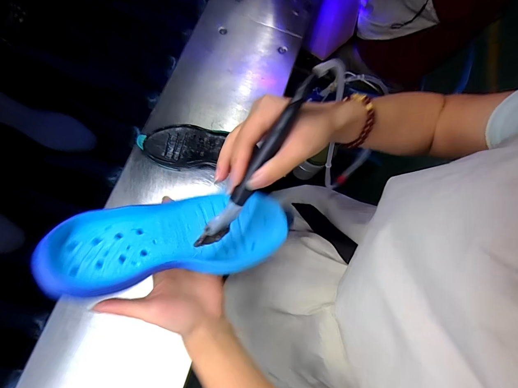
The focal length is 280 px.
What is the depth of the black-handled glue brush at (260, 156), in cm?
24.1
